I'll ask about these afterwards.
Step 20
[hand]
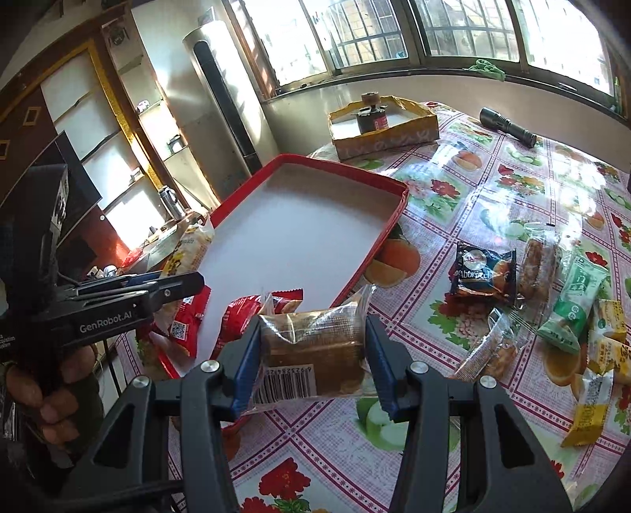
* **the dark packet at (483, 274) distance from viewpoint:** 0.17m
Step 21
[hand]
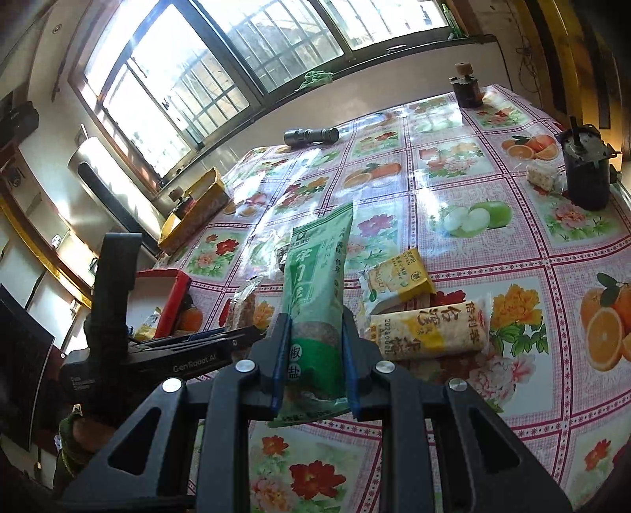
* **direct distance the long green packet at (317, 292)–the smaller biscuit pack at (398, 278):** 0.09m
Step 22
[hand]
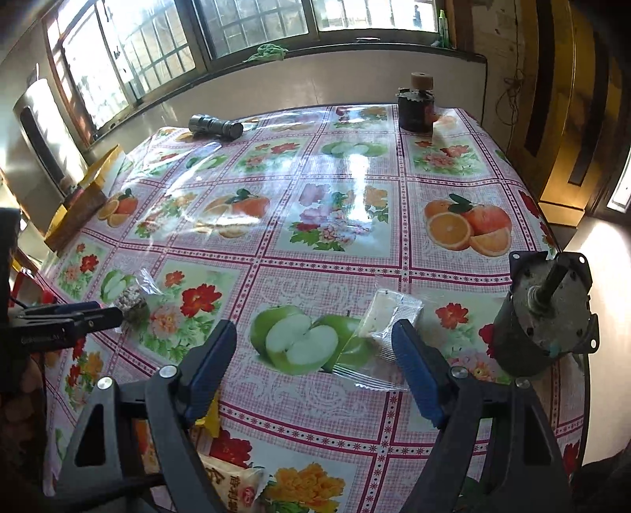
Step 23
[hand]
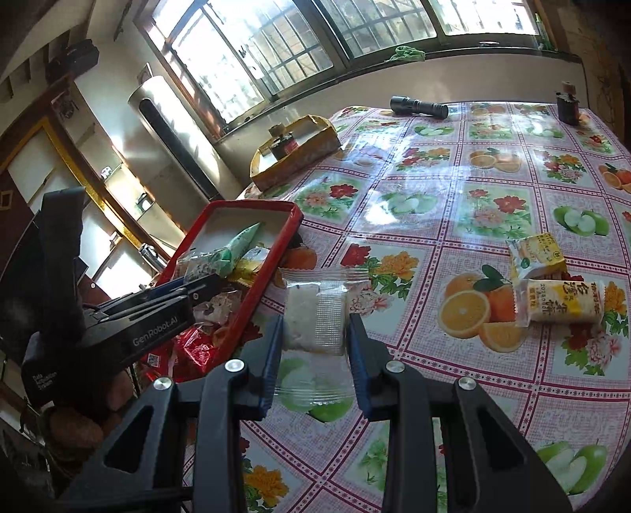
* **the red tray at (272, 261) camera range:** 0.27m
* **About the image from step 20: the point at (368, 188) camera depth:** 0.27m
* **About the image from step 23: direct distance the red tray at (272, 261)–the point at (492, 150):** 0.37m
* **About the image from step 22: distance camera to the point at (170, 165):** 0.35m
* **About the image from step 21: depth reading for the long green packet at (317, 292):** 0.12m
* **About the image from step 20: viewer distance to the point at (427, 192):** 0.28m
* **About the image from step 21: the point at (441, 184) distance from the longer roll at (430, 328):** 0.18m
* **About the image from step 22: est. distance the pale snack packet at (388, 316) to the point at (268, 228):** 0.14m
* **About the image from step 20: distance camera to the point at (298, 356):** 0.10m
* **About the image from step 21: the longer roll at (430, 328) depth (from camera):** 0.14m
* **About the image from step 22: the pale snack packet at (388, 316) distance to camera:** 0.13m
